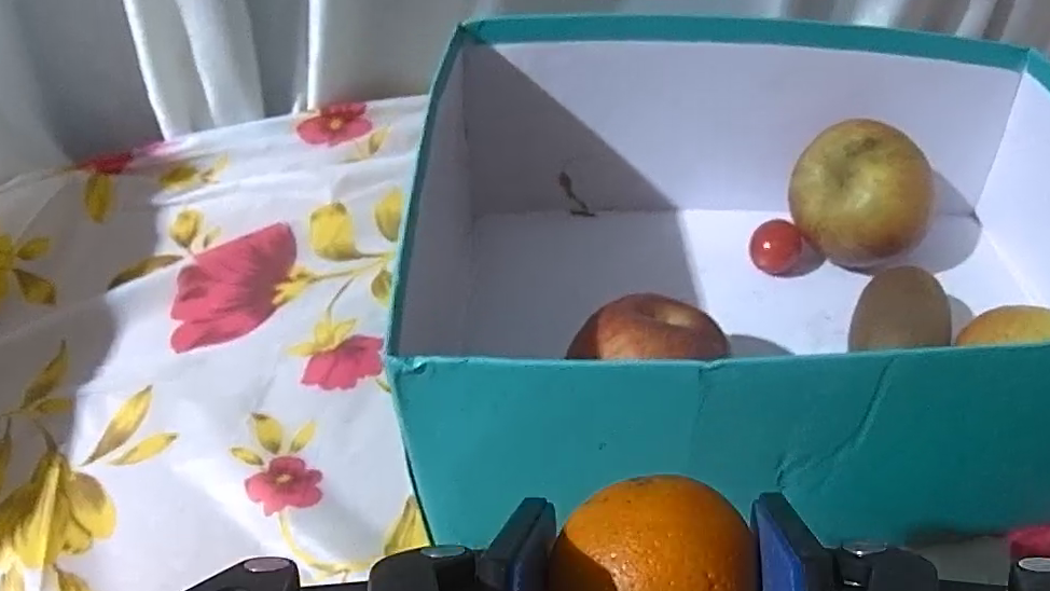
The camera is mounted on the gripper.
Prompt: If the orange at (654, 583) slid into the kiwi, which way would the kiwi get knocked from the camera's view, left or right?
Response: Right.

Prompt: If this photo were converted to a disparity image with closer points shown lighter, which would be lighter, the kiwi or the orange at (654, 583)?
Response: The orange.

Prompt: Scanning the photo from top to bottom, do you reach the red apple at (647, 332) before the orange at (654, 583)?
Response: Yes.

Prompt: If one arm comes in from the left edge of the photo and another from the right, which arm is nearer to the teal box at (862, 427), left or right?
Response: Right.

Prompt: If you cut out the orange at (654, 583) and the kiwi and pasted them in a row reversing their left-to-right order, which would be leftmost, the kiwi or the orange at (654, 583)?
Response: The kiwi.

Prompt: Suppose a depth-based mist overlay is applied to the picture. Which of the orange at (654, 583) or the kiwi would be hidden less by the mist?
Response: The orange.

